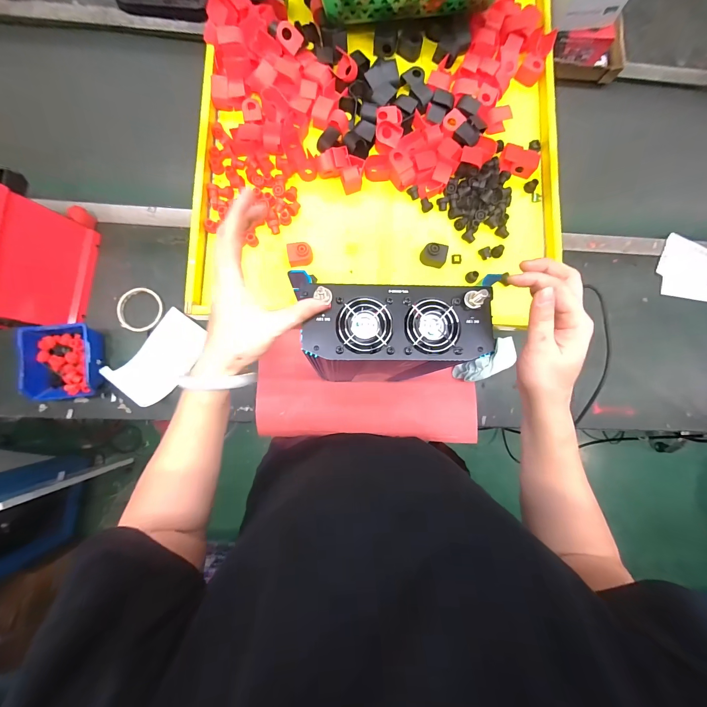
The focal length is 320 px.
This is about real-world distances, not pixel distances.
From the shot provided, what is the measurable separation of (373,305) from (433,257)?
0.273 meters

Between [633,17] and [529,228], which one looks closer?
[529,228]

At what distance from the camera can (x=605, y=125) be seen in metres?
0.872

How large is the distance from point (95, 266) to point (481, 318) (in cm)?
72.5

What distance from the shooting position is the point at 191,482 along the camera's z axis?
309mm

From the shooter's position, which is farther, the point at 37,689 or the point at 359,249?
the point at 359,249

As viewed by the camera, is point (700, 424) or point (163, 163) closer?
point (700, 424)

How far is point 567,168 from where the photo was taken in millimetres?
962

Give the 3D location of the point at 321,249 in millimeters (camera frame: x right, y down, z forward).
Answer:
(-55, -180, 550)

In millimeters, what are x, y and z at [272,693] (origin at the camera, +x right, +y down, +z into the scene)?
(-37, 156, 145)

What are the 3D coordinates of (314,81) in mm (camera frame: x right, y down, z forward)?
(-66, -461, 536)

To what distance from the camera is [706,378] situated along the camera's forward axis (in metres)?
0.691

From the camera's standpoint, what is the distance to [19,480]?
3.016 feet

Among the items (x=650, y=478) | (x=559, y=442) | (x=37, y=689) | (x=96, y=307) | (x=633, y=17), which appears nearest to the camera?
(x=37, y=689)

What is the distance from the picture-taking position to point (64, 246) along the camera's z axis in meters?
0.675

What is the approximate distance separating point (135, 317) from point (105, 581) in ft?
1.852

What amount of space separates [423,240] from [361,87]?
0.285 m

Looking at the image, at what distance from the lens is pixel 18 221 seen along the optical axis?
0.577 metres

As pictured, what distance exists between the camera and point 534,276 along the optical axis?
0.920 ft

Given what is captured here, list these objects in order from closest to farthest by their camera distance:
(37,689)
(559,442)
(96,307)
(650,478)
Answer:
1. (37,689)
2. (559,442)
3. (96,307)
4. (650,478)

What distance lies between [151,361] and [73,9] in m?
0.755

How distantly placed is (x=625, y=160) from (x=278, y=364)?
1.132 metres

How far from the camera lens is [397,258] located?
565 millimetres
